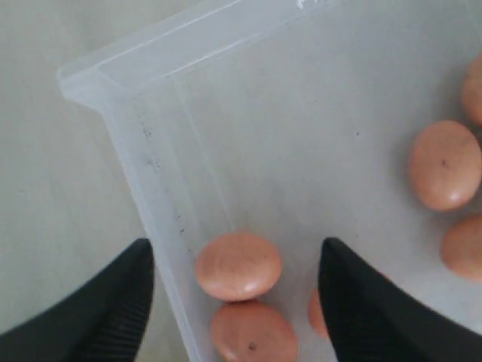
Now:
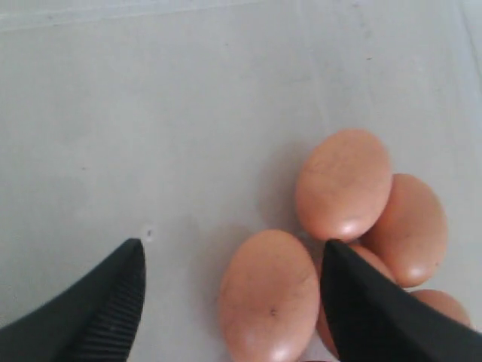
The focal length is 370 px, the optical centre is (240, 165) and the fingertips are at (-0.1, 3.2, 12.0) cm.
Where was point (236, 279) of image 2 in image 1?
[419, 150]
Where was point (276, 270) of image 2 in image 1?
[446, 141]
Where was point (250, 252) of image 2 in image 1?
[427, 134]
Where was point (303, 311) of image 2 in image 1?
[468, 162]
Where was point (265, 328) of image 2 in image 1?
[440, 173]
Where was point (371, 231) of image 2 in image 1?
out of view
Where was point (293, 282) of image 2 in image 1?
[458, 146]
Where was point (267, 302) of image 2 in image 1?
[440, 158]
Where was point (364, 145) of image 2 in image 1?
out of view
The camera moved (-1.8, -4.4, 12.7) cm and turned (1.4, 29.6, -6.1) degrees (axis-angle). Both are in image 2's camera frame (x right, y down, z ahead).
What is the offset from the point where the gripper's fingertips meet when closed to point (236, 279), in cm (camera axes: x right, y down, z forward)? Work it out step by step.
Same point in image 1: (419, 150)
Lens distortion: small
With the camera's turn undone = (419, 150) rotated by (-1.4, -29.6, 6.1) degrees = (216, 168)
Disparity in y = 168 - 279 = -111 px
Pixels from centre = 168 - 165 = 3 px
Depth = (focal length * move down - pixels from centre * move ahead) / disparity = (370 * (-4.4) - 3 * 12.7) / (-111) = (-1628 - 38.1) / (-111) = -1666.1 / (-111) = 15.0 cm
Right of the camera = (x - centre x) * depth / focal length = (236 - 240) * 15.0 / 370 = -0.2 cm
Down from the camera = (y - centre y) * depth / focal length = (279 - 165) * 15.0 / 370 = 4.6 cm
Offset = (right, down, depth) - fingertips = (-0.2, 4.6, 15.0) - (-0.1, 3.2, 12.0) = (-0.1, 1.4, 3.0) cm
Is that point where the fingertips would close? no
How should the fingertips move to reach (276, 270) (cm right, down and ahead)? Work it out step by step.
Same point in image 1: (446, 141)
Lens distortion: small
With the camera's turn undone = (446, 141) rotated by (-1.4, -29.6, 6.1) degrees = (238, 162)
Disparity in y = 162 - 270 = -108 px
Pixels from centre = 162 - 165 = -3 px
Depth = (focal length * move down - pixels from centre * move ahead) / disparity = (370 * (-4.4) - (-3) * 12.7) / (-108) = (-1628 - (-38.1)) / (-108) = -1589.9 / (-108) = 14.7 cm
Right of the camera = (x - centre x) * depth / focal length = (276 - 240) * 14.7 / 370 = 1.4 cm
Down from the camera = (y - centre y) * depth / focal length = (270 - 165) * 14.7 / 370 = 4.2 cm
Offset = (right, down, depth) - fingertips = (1.4, 4.2, 14.7) - (-0.1, 3.2, 12.0) = (1.5, 1.0, 2.7) cm
Is that point where the fingertips would close? no
